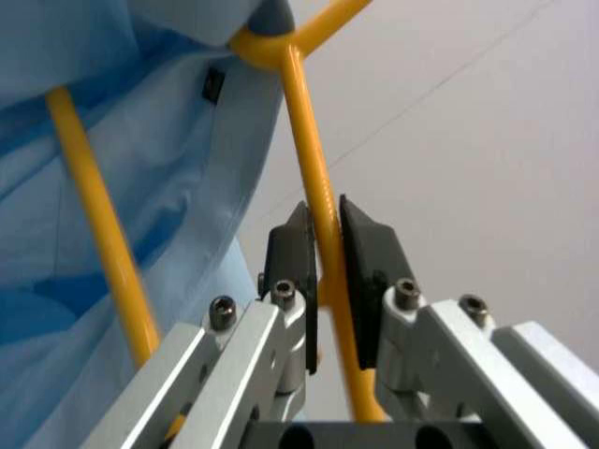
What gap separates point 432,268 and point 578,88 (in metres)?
0.397

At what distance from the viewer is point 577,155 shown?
586 millimetres

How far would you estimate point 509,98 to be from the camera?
0.619 metres

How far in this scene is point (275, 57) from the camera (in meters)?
0.139

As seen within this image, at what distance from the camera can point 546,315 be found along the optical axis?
21.78 inches

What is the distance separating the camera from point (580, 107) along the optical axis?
59.4cm

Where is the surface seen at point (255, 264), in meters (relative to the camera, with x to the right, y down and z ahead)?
(-0.081, 0.055, 0.592)

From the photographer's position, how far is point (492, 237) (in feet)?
1.921

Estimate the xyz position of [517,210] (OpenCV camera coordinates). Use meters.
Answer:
(0.434, -0.023, 0.592)

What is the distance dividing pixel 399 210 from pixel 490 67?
0.993 feet

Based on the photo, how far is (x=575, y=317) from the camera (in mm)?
552

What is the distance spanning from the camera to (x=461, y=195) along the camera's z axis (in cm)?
60.5

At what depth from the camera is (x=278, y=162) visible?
0.625m

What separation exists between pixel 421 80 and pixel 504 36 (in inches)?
6.92

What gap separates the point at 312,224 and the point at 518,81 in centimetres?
70.4

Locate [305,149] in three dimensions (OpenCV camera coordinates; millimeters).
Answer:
(4, -25, 129)

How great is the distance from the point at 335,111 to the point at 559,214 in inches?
18.16

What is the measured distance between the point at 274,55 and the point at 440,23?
2.226 feet
